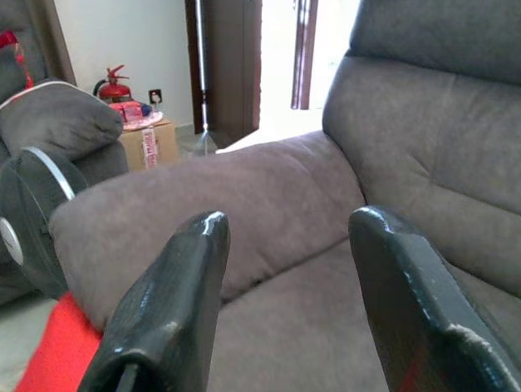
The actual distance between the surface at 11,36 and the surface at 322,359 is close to 131 cm.
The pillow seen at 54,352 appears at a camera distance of 44 cm.
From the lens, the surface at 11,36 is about 107 cm away.
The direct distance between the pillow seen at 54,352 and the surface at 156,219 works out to 21 cm.
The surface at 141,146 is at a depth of 121 cm.
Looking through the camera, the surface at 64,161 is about 67 cm away.
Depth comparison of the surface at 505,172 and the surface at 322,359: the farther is the surface at 505,172.
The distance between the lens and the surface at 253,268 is 53 cm.
